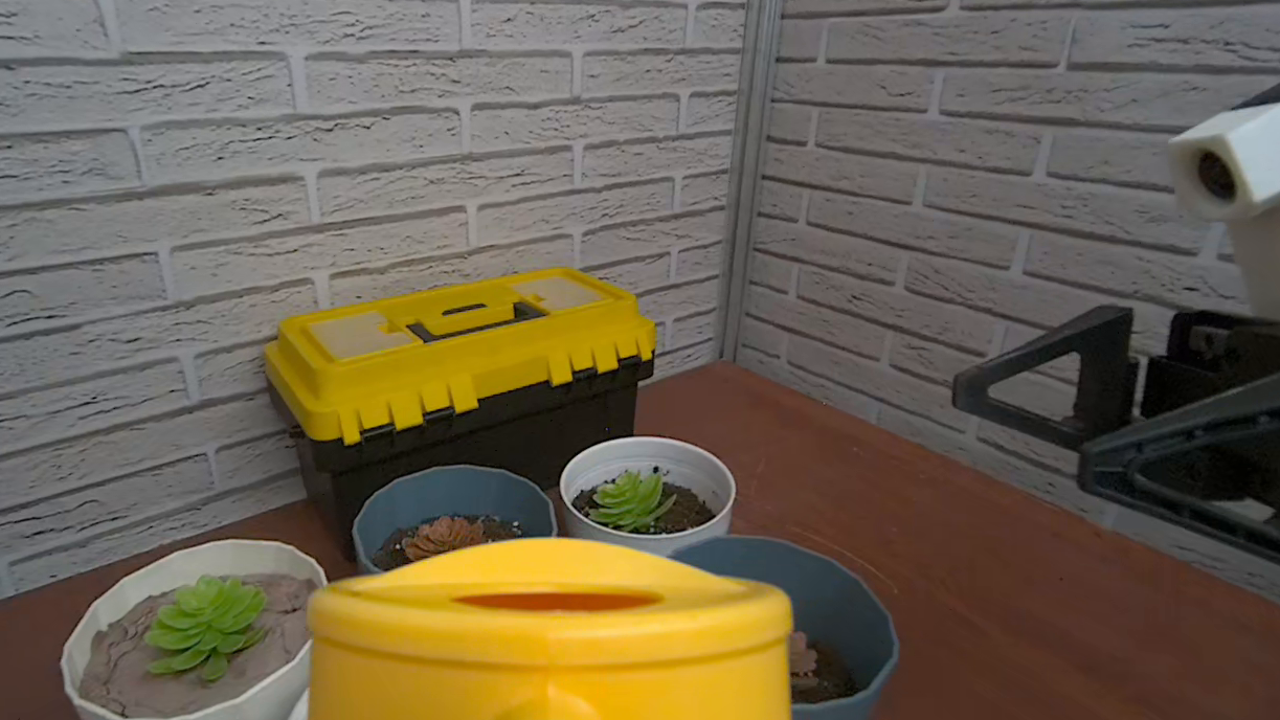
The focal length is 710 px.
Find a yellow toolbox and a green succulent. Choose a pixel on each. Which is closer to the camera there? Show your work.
Yellow toolbox: pixel (492, 373), depth ≈ 63.4 cm
Green succulent: pixel (205, 626), depth ≈ 39.4 cm
Compare the depths: 39.4 < 63.4
Closer: green succulent
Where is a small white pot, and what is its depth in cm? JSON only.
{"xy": [616, 455], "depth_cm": 58.1}
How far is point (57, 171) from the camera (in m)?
0.564
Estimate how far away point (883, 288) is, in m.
0.888
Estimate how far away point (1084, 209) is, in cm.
70.2
